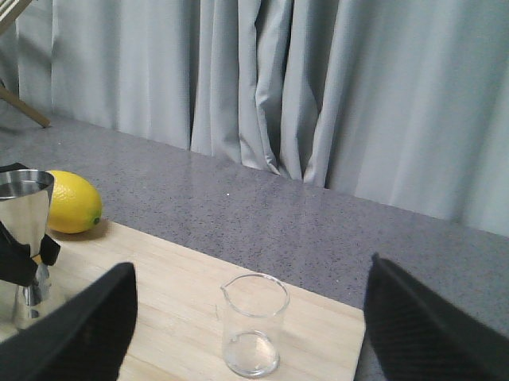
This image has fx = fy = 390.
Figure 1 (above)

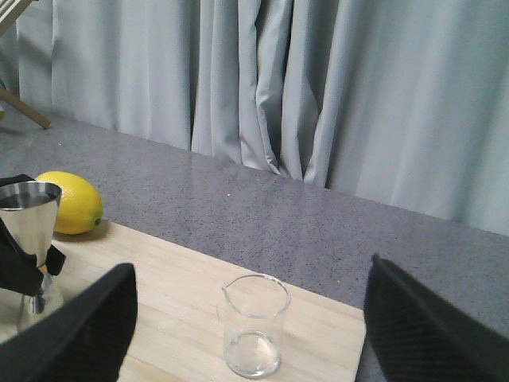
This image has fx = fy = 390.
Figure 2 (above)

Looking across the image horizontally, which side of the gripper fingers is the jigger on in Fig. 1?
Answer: left
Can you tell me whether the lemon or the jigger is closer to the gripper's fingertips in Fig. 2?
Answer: the jigger
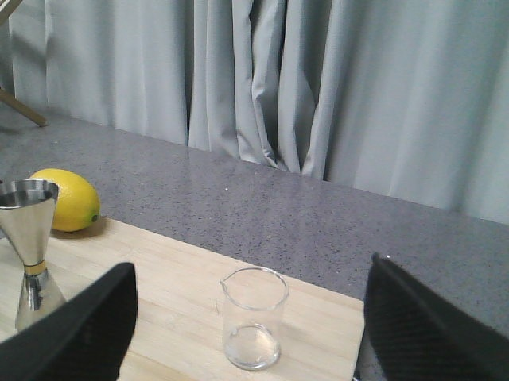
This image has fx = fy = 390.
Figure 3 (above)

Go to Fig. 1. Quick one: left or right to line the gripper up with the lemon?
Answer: left
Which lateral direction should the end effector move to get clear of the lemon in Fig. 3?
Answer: right
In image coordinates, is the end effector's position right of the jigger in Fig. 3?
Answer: yes
